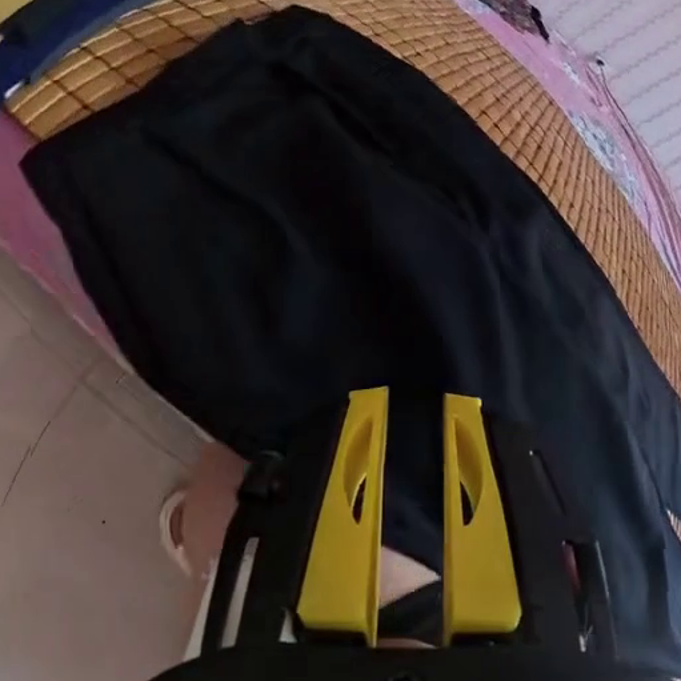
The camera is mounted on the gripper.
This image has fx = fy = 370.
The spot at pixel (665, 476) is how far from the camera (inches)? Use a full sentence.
From the viewpoint of this photo, the spot at pixel (665, 476) is 16.6 inches away.

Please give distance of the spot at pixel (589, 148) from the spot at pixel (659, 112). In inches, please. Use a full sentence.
Between the spot at pixel (589, 148) and the spot at pixel (659, 112), the distance is 51.0 inches.

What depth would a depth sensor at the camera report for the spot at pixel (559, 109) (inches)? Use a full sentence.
Judging by eye, the spot at pixel (559, 109) is 26.8 inches from the camera.

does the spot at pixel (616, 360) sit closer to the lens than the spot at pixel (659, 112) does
yes

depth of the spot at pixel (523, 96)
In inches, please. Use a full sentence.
Along the camera's viewing axis, the spot at pixel (523, 96) is 22.8 inches out.

